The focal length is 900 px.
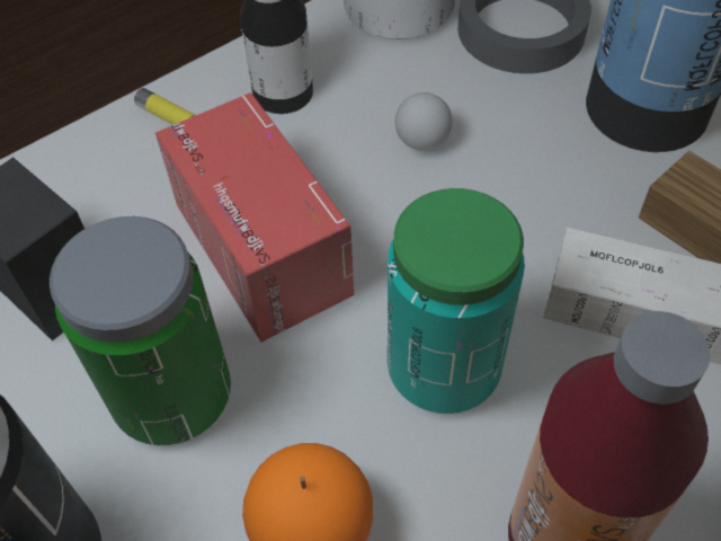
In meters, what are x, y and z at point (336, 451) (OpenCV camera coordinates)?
(-0.012, 0.091, 0.453)

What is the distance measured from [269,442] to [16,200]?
7.77 inches

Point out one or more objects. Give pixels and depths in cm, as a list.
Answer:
- box (32, 242): 48.7 cm
- jar (452, 298): 41.6 cm
- bottle (617, 438): 33.0 cm
- ball (424, 121): 60.1 cm

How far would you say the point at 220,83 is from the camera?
67.5 cm

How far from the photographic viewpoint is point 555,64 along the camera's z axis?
26.48 inches

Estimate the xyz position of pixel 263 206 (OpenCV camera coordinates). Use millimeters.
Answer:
(-56, -36, 512)

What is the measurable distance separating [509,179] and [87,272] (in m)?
0.308

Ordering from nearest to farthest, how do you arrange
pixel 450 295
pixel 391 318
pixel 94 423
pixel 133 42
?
pixel 450 295 < pixel 391 318 < pixel 94 423 < pixel 133 42

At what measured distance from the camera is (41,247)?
494 millimetres

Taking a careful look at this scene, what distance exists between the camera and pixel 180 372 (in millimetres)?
449

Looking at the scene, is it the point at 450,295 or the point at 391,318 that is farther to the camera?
the point at 391,318

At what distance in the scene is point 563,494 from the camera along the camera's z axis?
366mm

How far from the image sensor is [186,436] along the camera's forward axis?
0.499 metres

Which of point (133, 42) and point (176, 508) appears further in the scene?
point (133, 42)

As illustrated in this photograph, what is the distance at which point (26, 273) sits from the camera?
49.7 cm

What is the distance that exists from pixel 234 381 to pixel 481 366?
151mm

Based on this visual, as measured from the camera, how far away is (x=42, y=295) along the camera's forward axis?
0.517m

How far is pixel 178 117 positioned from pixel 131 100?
5.3 cm
